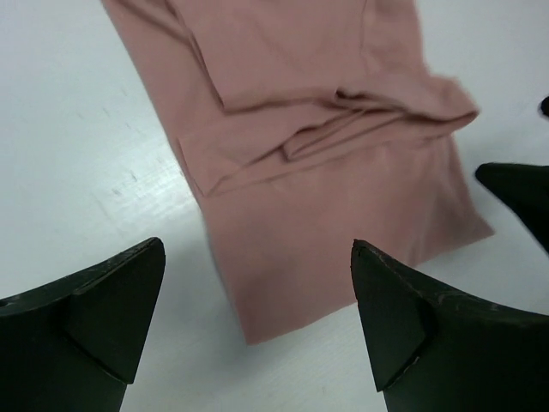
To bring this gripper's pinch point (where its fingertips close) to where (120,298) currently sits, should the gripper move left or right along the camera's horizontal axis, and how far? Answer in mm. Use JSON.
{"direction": "left", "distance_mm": 41}

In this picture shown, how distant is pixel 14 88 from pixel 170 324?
21.0cm

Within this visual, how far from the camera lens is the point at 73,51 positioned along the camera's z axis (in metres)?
0.25

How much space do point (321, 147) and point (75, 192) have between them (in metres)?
0.20

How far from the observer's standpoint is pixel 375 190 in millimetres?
295

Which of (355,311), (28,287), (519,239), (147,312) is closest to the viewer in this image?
(147,312)

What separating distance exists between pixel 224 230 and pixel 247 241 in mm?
20

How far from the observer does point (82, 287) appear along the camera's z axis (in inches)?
3.50

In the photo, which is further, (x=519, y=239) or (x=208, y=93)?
(x=519, y=239)

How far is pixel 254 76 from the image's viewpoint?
10.36 inches

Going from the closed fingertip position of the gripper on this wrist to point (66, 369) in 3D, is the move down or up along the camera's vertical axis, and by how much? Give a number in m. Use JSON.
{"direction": "down", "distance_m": 0.021}

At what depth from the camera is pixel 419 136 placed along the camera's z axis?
0.963ft

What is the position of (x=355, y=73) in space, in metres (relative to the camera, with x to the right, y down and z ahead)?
(0.074, -0.114, 0.281)

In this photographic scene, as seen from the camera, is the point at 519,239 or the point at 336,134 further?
the point at 519,239

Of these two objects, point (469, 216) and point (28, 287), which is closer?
point (28, 287)

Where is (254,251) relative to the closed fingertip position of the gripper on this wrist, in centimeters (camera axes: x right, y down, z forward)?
(-0.6, 1.8, 12.2)

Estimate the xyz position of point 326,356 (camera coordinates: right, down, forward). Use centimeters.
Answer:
(5.1, 12.9, 29.3)

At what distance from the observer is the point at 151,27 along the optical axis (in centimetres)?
25.8

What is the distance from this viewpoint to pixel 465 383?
64 millimetres

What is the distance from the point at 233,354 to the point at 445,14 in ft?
1.22

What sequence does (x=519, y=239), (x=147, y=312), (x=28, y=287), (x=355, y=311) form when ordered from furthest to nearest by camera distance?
(x=519, y=239) > (x=355, y=311) > (x=28, y=287) > (x=147, y=312)

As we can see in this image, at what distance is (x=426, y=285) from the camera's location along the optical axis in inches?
3.58

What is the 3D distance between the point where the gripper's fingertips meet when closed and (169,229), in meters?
0.14

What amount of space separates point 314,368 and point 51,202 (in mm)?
250

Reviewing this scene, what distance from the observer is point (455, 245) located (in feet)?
1.00

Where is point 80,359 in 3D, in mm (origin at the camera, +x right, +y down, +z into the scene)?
(-47, 38, 84)

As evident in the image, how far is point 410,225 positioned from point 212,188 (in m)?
0.18
